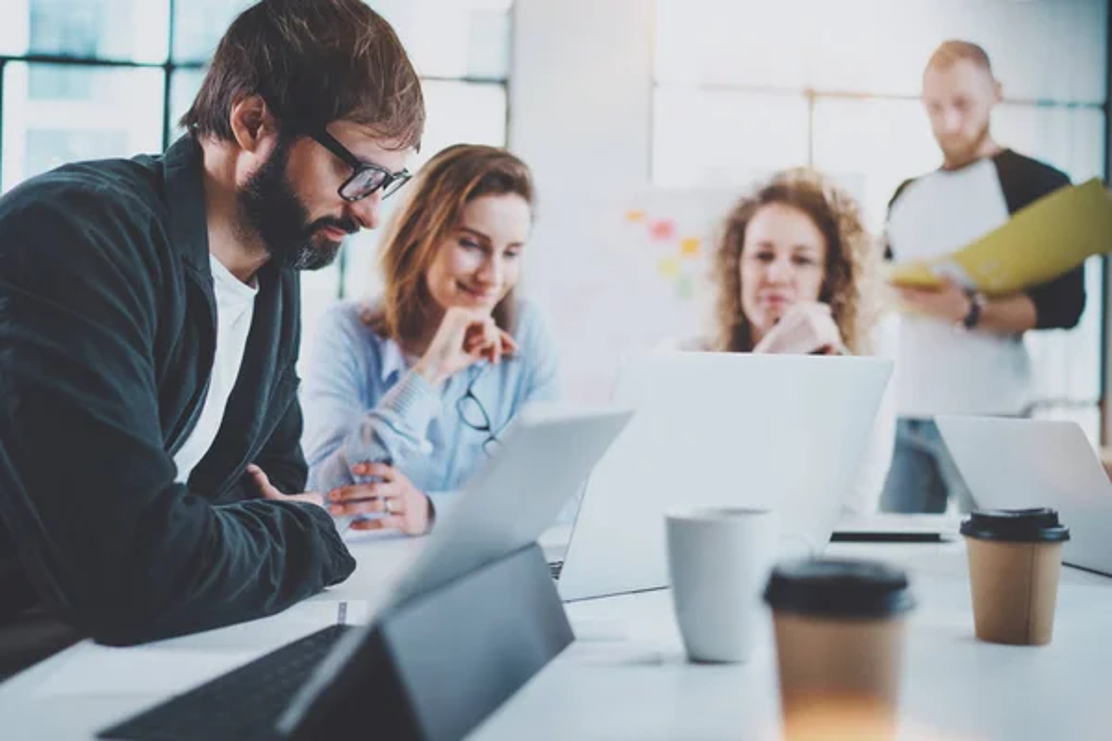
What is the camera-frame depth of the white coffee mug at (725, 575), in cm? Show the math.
Edge pixels: (718, 507), (718, 663)
Real size across the line of sight ≈ 11.9 cm
Size in the image = 663 − 507 = 156 px
Focal length ≈ 1060 px
Depth = focal length × real size / size in the image = 1060 × 11.9 / 156 = 80.9 cm
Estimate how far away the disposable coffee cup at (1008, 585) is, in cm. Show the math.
Edge pixels: (1015, 509), (1015, 645)
Real size across the line of sight ≈ 11.4 cm
Size in the image = 645 − 509 = 136 px
Depth = focal length × real size / size in the image = 1060 × 11.4 / 136 = 88.9 cm
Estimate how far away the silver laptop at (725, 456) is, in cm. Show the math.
Edge pixels: (560, 594), (889, 363)
Real size across the line of sight ≈ 39.9 cm
Size in the image = √((889 − 560)² + (594 − 363)²) = 402 px
Depth = focal length × real size / size in the image = 1060 × 39.9 / 402 = 105.2 cm
